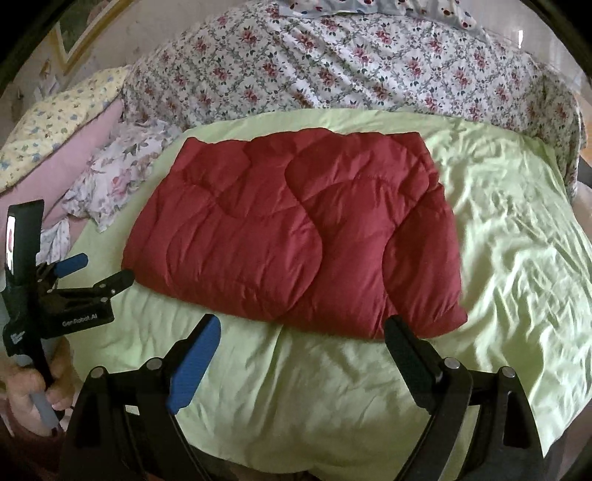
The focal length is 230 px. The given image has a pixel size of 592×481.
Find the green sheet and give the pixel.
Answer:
(518, 241)

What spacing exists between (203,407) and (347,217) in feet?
0.981

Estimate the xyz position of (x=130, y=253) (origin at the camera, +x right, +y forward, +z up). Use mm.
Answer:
(-274, 295, 0)

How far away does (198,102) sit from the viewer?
537 millimetres

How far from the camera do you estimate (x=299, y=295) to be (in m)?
0.213

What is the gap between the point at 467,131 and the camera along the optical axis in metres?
0.402

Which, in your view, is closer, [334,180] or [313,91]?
[334,180]

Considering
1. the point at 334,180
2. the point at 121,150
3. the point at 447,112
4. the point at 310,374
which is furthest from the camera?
the point at 121,150

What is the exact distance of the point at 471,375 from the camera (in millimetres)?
57

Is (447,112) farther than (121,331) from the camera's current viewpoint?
Yes

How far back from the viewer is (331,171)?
26.4 centimetres

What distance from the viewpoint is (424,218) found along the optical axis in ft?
0.729

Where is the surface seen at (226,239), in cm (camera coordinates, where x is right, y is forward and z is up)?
(-8.2, 24.8, 1.6)

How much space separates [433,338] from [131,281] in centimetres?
31.8

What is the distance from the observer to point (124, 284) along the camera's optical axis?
0.168 m

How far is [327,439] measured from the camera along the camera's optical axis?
18.1cm

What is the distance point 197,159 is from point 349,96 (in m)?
0.420

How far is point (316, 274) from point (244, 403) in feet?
0.605
